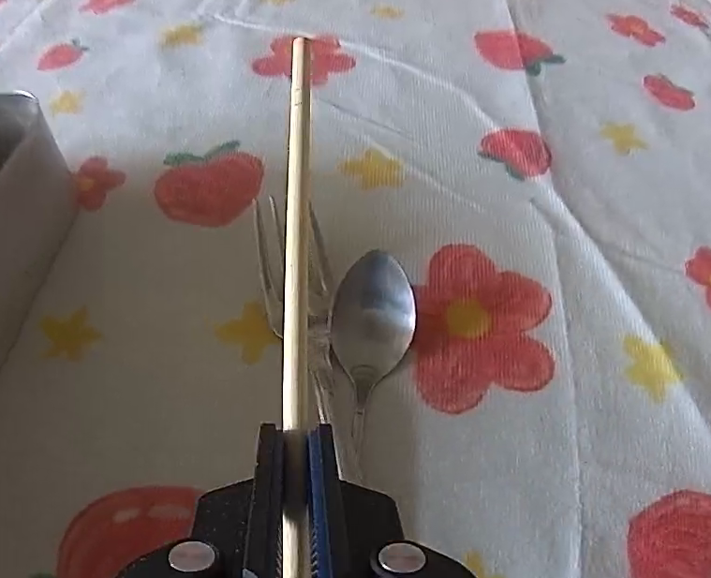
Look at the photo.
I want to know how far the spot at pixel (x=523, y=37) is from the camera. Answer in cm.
Roughly 32.7 centimeters from the viewpoint.
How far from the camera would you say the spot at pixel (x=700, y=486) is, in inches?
Estimated at 6.7 inches.
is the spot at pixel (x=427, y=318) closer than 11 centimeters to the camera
No
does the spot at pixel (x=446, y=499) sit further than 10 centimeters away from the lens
Yes
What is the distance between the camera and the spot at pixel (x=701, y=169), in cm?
26.4 centimeters or so.
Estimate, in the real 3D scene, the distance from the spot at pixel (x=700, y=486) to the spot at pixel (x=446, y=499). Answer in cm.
Looks like 9.5 centimeters.
